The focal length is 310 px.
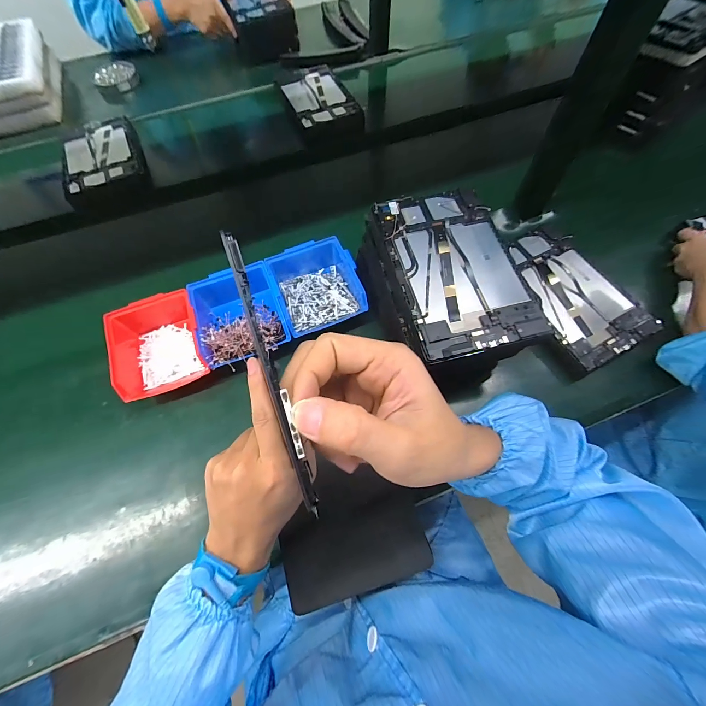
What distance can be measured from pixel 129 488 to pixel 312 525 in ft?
0.843

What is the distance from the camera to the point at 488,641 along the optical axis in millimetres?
254

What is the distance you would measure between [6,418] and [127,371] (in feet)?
0.621

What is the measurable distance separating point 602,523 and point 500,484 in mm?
103

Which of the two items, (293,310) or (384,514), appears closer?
(384,514)

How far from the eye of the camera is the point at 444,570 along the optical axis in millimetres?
460

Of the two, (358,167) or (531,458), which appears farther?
(358,167)

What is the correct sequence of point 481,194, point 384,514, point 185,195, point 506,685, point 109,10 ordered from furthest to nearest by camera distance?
1. point 109,10
2. point 185,195
3. point 481,194
4. point 384,514
5. point 506,685

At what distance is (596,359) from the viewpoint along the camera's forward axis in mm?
434

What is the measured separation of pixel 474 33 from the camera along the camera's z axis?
1123mm

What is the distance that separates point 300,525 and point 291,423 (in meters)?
0.255

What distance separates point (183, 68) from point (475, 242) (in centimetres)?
109.8

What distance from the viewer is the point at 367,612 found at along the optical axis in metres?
0.356

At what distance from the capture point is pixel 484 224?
0.411m

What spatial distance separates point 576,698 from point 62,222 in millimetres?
1014

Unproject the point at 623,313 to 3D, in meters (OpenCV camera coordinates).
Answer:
(0.394, -0.057, 0.454)

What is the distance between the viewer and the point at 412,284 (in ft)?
1.238

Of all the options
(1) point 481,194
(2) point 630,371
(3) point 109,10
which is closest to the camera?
(2) point 630,371

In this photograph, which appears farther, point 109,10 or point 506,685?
point 109,10

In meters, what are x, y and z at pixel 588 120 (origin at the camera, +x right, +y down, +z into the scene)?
(0.326, -0.321, 0.431)

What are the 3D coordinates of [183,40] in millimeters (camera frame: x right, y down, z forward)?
(-484, -895, 892)

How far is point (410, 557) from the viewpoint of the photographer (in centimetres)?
33.7

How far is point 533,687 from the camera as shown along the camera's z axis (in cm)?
21.8
